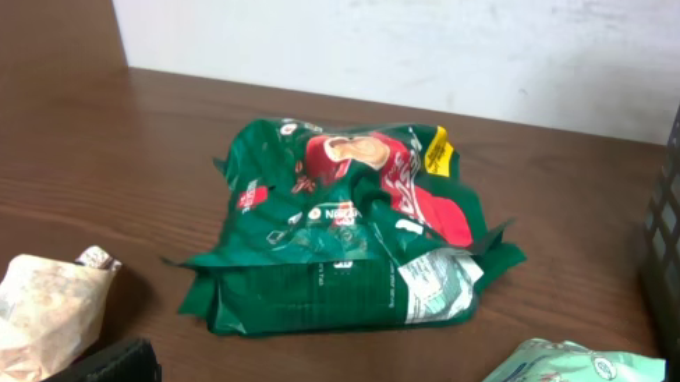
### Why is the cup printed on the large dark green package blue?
It isn't blue; it's red.

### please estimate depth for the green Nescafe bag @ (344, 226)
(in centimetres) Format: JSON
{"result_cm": 28}

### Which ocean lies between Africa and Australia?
The Indian Ocean

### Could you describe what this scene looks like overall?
Several crumpled packages rest on a dark brown wooden surface in front of a whitish wall. The most prominent is a dark green one with a red cup printed on it, with a beige package to the left and a pale green one at the lower right. A dark object with a grid of holes is partly visible at the right edge.

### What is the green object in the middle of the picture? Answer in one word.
Bag

